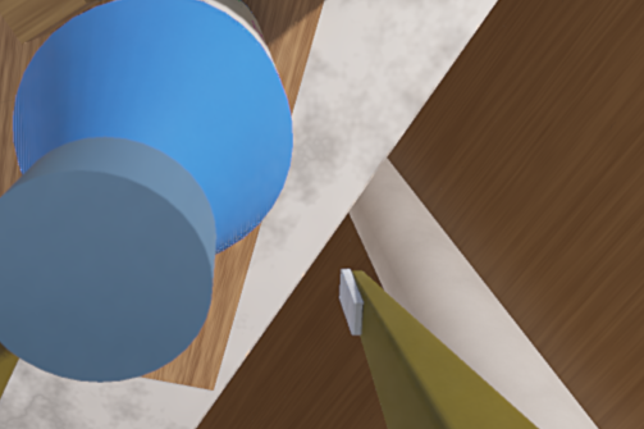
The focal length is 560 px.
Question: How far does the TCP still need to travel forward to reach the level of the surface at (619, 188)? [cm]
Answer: 28.4

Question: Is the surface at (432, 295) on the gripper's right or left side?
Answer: right

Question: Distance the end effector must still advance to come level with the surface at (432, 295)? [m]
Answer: 0.300

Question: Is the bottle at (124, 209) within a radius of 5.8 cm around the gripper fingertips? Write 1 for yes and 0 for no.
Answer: 0

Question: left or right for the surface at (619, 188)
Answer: right

